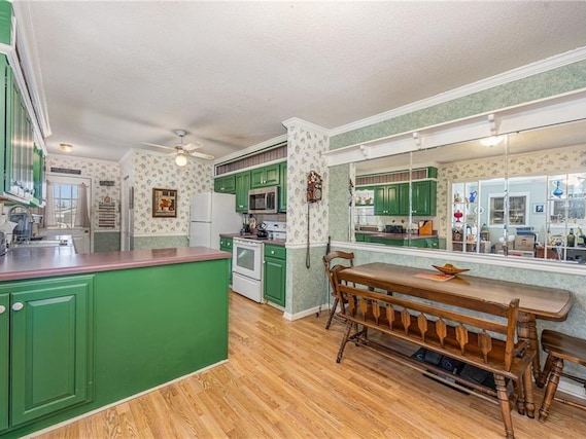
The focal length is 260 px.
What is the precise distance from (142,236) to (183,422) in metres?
3.74

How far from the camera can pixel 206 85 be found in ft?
7.77

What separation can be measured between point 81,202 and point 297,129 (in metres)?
4.90

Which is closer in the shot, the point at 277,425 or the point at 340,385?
the point at 277,425

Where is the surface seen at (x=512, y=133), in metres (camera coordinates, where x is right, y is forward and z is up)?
(1.81, 2.24, 0.72)

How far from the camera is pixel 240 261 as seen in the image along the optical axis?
4.10 meters

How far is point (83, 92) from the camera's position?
247 centimetres

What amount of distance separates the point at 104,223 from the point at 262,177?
382 cm

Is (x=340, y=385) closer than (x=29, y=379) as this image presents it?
No

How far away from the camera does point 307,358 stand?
235 cm

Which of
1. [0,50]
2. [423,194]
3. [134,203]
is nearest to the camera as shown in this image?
[0,50]

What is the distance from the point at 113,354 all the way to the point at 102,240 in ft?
15.8

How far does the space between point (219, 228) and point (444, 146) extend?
11.7ft

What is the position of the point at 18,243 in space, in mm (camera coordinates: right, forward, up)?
(-3276, 2900, -281)

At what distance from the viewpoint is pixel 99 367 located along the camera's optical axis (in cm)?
159

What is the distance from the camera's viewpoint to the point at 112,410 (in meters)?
1.61

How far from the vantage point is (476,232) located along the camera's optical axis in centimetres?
245

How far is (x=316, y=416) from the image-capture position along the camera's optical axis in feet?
5.49

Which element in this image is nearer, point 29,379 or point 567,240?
point 29,379

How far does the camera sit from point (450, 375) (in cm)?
174

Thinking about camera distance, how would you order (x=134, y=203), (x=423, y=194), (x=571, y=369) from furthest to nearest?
1. (x=134, y=203)
2. (x=423, y=194)
3. (x=571, y=369)

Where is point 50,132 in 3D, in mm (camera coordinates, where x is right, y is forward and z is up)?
(-3470, 3513, 1253)

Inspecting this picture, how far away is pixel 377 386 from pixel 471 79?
2.65 m
